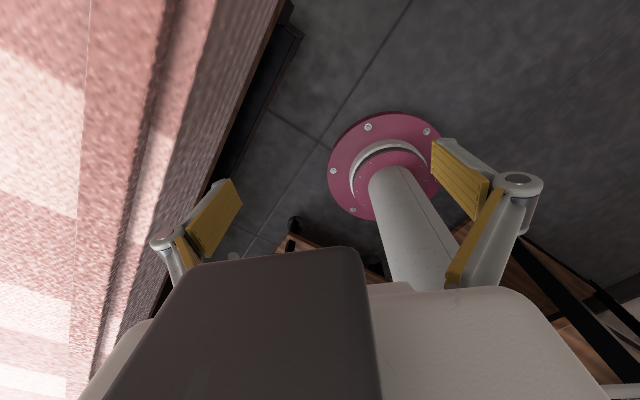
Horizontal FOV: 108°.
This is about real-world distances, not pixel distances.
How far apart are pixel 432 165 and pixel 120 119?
0.639ft

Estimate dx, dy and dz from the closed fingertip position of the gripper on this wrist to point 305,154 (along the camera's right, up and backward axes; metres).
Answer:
(-0.066, 0.169, -0.790)

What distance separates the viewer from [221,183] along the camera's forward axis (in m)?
0.167

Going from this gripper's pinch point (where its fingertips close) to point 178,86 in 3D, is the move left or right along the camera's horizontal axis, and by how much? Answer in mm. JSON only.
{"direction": "left", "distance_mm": 87}

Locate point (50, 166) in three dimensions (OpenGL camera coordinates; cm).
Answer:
(-19.1, 2.4, -16.5)

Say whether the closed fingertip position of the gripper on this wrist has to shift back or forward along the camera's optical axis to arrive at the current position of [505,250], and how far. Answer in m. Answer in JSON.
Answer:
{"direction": "back", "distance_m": 0.090}

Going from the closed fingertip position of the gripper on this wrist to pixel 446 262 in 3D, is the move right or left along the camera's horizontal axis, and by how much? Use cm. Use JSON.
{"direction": "right", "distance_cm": 24.1}

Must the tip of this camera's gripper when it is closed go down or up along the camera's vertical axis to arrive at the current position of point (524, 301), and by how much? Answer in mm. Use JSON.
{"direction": "down", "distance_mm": 38}

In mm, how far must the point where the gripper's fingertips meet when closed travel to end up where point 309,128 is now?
777

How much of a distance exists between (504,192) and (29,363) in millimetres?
628

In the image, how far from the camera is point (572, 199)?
1.040 m

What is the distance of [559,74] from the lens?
2.553 feet

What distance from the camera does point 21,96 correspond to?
139 millimetres

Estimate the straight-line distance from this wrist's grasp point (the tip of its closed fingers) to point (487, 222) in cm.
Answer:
10.6

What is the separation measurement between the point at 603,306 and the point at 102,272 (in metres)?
2.205

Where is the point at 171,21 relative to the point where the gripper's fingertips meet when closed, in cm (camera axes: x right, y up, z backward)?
(-7.9, 6.9, 5.8)

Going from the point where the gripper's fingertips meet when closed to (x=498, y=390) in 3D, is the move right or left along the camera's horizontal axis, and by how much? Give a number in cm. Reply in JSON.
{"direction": "right", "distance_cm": 2.1}

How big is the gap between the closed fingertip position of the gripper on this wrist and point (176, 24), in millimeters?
118

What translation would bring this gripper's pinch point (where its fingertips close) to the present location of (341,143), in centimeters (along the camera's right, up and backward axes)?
(7.6, 19.6, -71.2)

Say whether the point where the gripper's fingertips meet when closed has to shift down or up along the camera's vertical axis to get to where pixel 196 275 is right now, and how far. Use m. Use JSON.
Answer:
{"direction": "down", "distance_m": 0.031}
